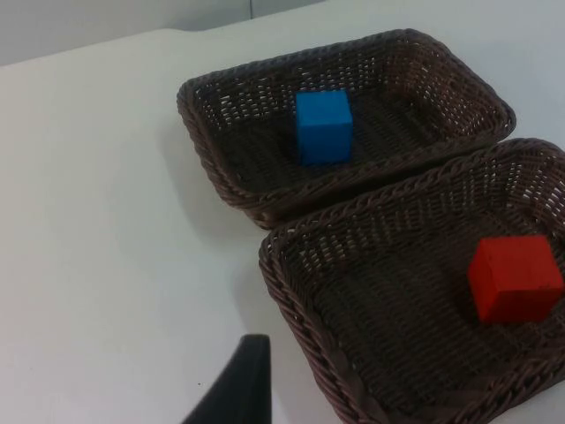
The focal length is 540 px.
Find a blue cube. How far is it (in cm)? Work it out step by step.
Pixel: (324, 123)
Edge pixels: (323, 92), (325, 163)
Size in the image = sqrt((325 - 323)^2 + (163 - 92)^2) = 71 px
Real size ≈ 6.8 cm
Depth = focal length * real size / size in the image = 540 * 6.8 / 71 = 51.7 cm
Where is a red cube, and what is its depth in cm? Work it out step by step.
Pixel: (515, 274)
Edge pixels: (513, 237), (518, 322)
Size in the image = sqrt((518 - 513)^2 + (322 - 237)^2) = 85 px
Real size ≈ 6.7 cm
Depth = focal length * real size / size in the image = 540 * 6.7 / 85 = 42.6 cm
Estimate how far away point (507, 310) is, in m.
0.417
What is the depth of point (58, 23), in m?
0.675
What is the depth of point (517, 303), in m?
0.409
